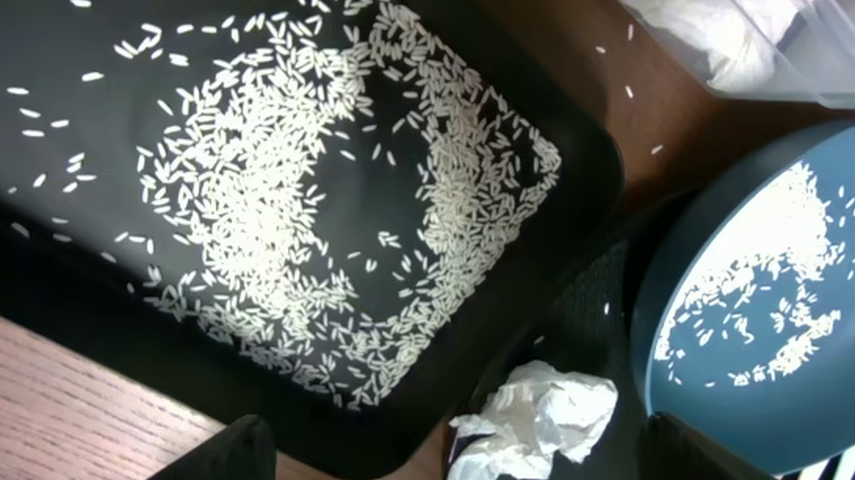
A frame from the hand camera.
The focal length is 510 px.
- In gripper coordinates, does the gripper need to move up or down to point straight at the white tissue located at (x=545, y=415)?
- down
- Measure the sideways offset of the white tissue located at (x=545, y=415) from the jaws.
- right by 44 mm
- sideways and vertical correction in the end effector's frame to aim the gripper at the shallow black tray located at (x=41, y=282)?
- left by 161 mm and down by 21 mm
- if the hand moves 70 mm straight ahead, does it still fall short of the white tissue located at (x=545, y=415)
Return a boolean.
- true
